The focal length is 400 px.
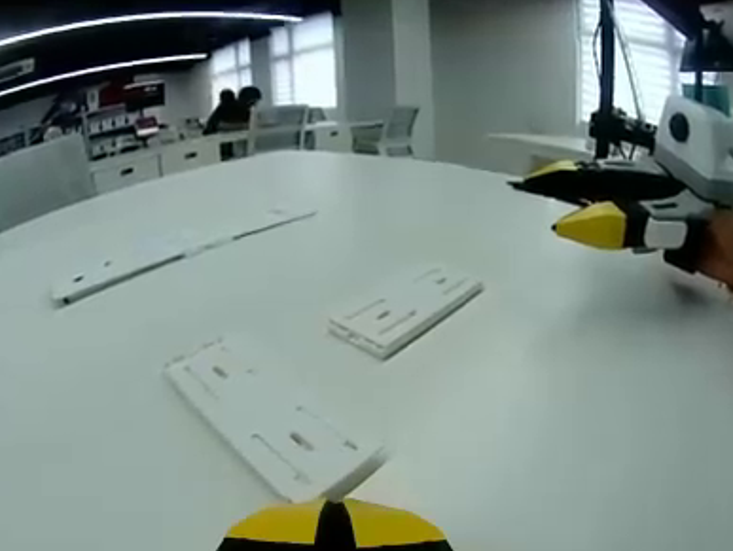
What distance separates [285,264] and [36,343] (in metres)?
0.214

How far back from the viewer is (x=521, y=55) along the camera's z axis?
3688mm

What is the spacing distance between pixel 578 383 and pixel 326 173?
660mm

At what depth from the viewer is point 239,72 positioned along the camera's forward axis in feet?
20.094

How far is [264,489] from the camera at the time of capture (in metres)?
0.128

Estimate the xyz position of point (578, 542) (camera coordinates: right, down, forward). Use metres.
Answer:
(0.077, 0.088, 0.102)

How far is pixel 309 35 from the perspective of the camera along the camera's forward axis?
17.468 ft

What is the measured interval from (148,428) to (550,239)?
40.1cm

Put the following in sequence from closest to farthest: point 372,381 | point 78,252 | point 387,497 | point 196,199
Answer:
point 387,497 < point 372,381 < point 78,252 < point 196,199

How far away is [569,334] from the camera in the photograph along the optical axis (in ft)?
0.747

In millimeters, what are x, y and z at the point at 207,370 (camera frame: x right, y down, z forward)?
(-83, 48, 193)

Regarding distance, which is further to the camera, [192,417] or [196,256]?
[196,256]

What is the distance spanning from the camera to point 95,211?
654 millimetres

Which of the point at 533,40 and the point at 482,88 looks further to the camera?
the point at 482,88

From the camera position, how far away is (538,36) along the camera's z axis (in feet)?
11.469

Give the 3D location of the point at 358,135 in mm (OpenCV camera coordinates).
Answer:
(-49, -1269, 3479)

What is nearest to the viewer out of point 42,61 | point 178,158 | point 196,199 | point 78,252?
point 78,252

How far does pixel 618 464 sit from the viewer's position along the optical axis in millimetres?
132

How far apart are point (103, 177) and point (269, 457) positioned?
2240 millimetres

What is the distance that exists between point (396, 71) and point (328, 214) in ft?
12.276

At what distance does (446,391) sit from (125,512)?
0.150 meters

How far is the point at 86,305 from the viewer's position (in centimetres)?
27.3

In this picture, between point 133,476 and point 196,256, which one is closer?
point 133,476
